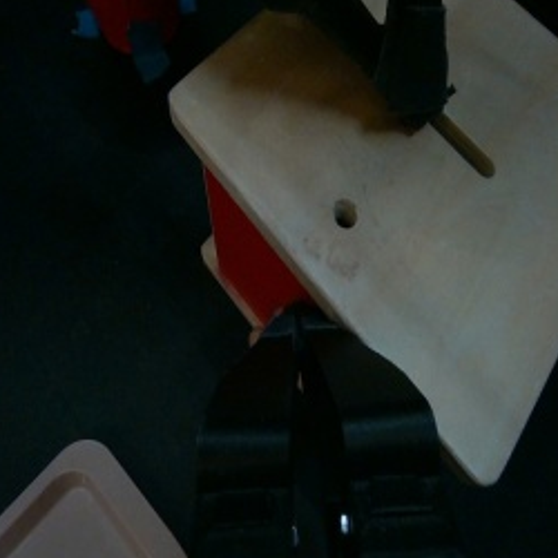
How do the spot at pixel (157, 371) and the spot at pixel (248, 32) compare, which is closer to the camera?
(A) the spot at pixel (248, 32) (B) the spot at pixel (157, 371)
A
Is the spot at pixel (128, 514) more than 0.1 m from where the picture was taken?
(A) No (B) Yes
B
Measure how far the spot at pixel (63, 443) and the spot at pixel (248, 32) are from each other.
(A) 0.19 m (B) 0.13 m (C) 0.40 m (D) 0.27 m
A
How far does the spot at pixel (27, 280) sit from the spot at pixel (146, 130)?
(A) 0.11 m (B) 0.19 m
A
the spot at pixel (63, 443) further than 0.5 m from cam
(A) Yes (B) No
B
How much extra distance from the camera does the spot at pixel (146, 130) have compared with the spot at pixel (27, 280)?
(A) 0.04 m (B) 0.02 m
A
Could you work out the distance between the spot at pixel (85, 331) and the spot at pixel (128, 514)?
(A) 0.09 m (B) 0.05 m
A
